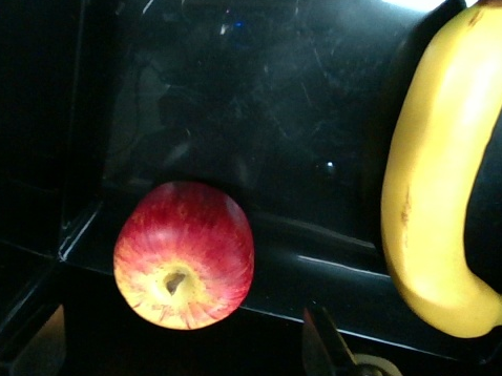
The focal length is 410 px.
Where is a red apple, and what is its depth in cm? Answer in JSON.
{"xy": [183, 254], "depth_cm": 18.8}
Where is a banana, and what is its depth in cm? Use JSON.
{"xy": [447, 171], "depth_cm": 18.5}
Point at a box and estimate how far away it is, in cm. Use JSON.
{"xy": [18, 128], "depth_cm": 18.2}
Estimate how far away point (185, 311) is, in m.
0.197
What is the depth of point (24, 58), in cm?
17.2
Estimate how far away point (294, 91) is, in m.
0.217
